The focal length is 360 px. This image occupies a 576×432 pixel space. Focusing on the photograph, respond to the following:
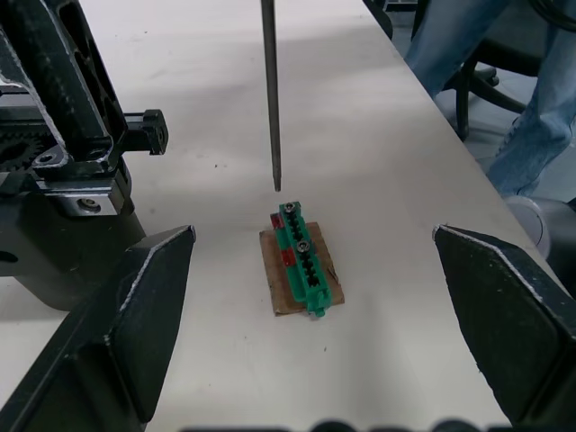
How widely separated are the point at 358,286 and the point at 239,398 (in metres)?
0.063

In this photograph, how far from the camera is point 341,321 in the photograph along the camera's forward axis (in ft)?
0.454

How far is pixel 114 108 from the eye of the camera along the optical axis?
0.103 meters

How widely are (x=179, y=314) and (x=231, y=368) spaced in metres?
0.047

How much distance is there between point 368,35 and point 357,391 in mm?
287

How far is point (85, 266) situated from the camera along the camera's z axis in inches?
4.65

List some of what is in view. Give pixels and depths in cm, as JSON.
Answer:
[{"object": "small green block", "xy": [301, 256], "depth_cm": 13.9}]

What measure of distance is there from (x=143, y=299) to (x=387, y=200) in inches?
5.45

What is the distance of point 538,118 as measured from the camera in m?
0.846

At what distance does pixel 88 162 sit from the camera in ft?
0.307

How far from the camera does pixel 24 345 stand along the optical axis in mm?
130

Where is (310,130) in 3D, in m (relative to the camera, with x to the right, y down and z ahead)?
(0.014, -0.049, 0.215)

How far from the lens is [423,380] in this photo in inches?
4.87

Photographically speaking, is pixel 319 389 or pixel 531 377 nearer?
pixel 531 377

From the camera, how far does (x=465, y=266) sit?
0.085 meters

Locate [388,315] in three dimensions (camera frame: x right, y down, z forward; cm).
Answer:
(4.0, 4.0, 14.0)

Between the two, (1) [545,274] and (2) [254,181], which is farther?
(2) [254,181]

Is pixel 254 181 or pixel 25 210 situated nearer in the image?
pixel 25 210
